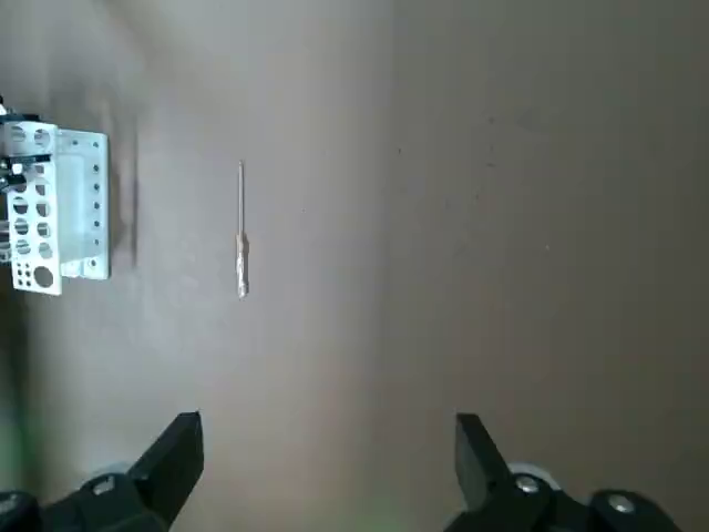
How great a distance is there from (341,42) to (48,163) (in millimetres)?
407

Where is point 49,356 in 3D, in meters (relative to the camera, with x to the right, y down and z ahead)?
(-0.513, 0.148, 0.712)

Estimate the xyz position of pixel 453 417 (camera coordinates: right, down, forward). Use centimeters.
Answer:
(14.5, 22.2, 63.7)

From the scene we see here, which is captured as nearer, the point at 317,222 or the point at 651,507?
the point at 651,507

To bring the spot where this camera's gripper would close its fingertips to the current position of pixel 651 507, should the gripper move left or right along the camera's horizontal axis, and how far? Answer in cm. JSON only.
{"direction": "right", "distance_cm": 6.9}

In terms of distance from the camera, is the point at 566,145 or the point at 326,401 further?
the point at 326,401

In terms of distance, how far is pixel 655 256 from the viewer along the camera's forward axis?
55.4cm

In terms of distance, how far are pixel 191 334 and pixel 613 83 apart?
2.219ft

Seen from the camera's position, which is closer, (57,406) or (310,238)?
(310,238)

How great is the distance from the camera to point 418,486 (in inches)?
26.26

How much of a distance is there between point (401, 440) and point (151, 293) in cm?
44.8

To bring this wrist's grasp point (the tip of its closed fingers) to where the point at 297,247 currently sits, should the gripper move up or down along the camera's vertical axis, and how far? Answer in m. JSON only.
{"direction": "up", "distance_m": 0.083}

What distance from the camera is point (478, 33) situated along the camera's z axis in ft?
1.737

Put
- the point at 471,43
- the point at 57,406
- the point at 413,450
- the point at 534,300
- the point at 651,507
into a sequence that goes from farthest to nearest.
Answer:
the point at 57,406, the point at 413,450, the point at 534,300, the point at 471,43, the point at 651,507

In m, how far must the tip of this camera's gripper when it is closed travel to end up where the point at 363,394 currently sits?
0.512

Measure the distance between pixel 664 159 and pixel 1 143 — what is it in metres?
0.829

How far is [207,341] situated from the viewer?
2.188 feet

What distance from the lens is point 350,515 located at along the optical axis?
694 millimetres

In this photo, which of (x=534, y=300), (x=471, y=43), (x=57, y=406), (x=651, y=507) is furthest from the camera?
(x=57, y=406)

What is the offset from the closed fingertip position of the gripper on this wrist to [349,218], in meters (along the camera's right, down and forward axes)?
(-0.001, -0.123, 0.442)

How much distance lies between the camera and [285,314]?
640 millimetres

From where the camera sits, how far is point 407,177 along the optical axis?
57.6cm

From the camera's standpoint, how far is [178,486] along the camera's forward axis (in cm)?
13.2

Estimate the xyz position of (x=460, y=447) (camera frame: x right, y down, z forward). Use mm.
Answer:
(32, 55, 131)

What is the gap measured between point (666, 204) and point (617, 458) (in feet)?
1.192

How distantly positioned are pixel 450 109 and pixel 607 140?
20.0 centimetres

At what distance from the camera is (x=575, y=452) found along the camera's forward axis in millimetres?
621
